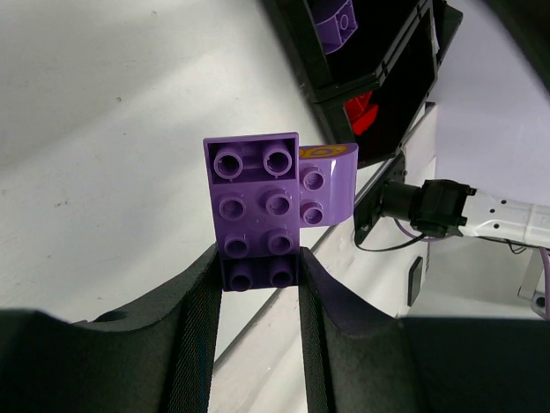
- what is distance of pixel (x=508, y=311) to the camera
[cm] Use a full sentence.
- The camera sees pixel (x=508, y=311) at a depth of 106.1 centimeters.
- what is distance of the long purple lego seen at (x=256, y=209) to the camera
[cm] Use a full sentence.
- The camera sees the long purple lego seen at (x=256, y=209) at a depth of 12.1 centimeters.
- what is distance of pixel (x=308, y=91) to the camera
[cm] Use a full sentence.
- The camera sees pixel (x=308, y=91) at a depth of 35.3 centimeters.
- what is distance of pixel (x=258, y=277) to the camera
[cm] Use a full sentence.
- The camera sees pixel (x=258, y=277) at a depth of 13.5 centimeters.
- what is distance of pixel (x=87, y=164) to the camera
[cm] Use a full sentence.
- The camera sees pixel (x=87, y=164) at a depth of 22.3 centimeters.
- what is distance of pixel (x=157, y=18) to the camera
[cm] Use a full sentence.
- The camera sees pixel (x=157, y=18) at a depth of 23.7 centimeters.
